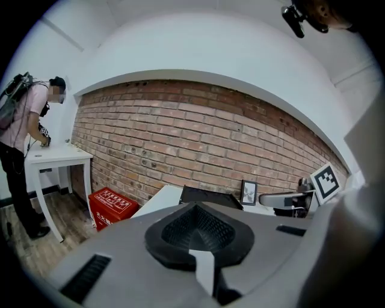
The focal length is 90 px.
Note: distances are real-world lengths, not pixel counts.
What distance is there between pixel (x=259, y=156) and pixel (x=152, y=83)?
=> Approx. 92.2 cm.
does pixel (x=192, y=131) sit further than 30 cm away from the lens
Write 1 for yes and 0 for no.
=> 1
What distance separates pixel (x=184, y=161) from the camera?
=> Approx. 54.7 cm.
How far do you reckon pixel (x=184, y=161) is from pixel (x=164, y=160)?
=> Approx. 12.7 cm.
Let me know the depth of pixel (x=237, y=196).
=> Approx. 52.6 cm.
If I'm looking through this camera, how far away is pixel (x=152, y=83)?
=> Approx. 55.4 cm.
